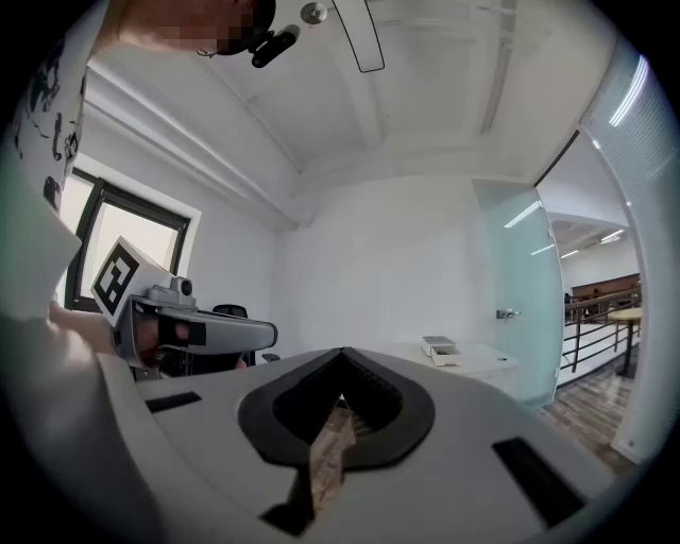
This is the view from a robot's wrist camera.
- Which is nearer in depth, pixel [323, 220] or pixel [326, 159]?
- Pixel [323, 220].
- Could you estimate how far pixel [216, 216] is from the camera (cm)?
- Approx. 124 cm.
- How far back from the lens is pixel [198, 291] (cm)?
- Approx. 109 cm.
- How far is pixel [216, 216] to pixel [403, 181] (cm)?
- Approx. 196 cm.
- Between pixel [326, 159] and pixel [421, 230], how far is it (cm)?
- Approx. 180 cm.
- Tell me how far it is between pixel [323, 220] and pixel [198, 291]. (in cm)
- Approx. 147 cm.
